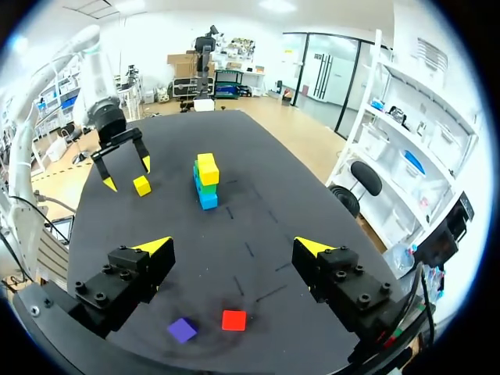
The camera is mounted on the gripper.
Teleop here, how wide is the yellow cube at (x=208, y=171) so I can set the jaws, in mm? A rough figure will do. Spell it out. Thirty-seven millimetres.
I'd like to know the distance between the red cube at (x=233, y=319) and the yellow cube at (x=208, y=171). Answer in mm. A rough figure will do. Spell it out. Two hundred forty-three millimetres.
For the red cube at (x=233, y=319) and the yellow cube at (x=208, y=171), which is farther from the camera? The yellow cube.
